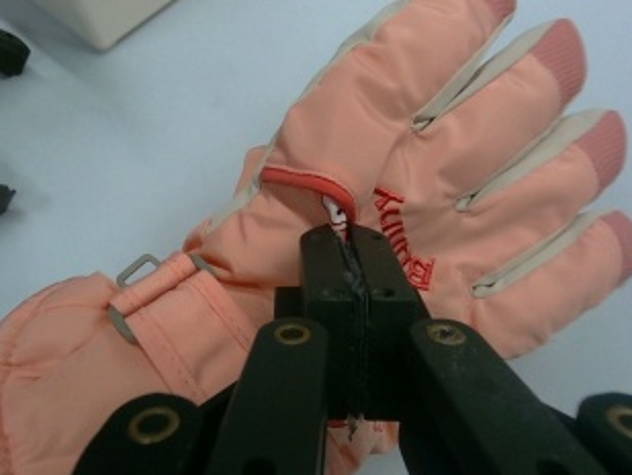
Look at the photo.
<question>More than 10 centimetres between the camera and the point at x=41, y=89?</question>
<answer>yes</answer>
<question>Range to the point at x=193, y=224, in cm? Don't use digits.</question>
<answer>twenty-three centimetres</answer>
<question>Is the pink glove near x=401, y=166 less than 27 centimetres from the camera?</question>
<answer>yes</answer>
